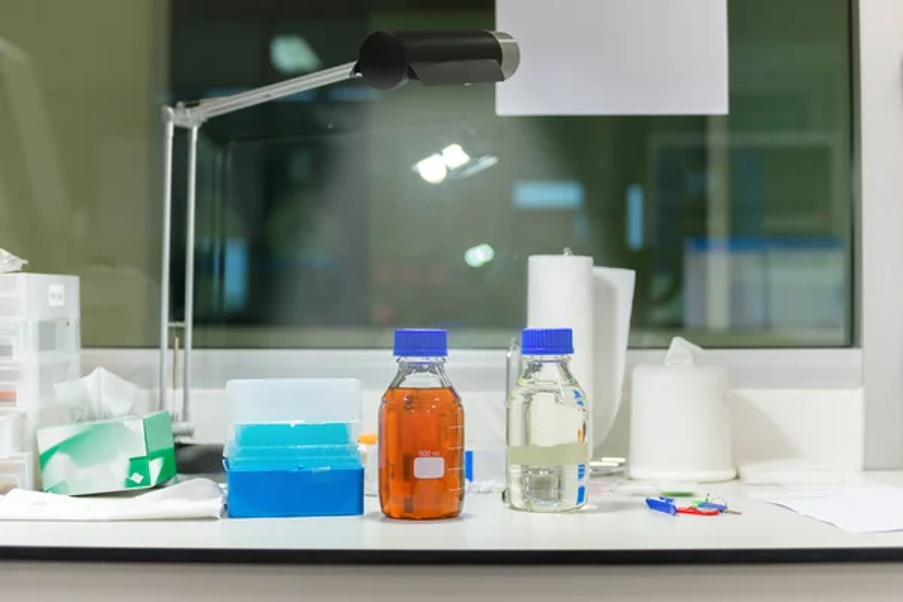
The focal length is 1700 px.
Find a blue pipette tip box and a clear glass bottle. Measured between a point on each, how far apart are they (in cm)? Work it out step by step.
Blue pipette tip box: pixel (295, 492), depth ≈ 167.0 cm
Clear glass bottle: pixel (420, 432), depth ≈ 166.6 cm
Gap across the image ≈ 13.6 cm
Depth gap = 167.0 - 166.6 = 0.4 cm
Total distance = √(gap across the image² + depth gap²) = √(13.6² + 0.4²) = 13.6 cm
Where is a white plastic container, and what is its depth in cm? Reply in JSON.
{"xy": [681, 420], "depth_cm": 189.7}
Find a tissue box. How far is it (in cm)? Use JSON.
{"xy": [107, 455], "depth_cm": 176.3}
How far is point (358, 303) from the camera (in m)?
2.083
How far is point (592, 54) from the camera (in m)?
2.062
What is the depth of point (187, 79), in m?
2.100
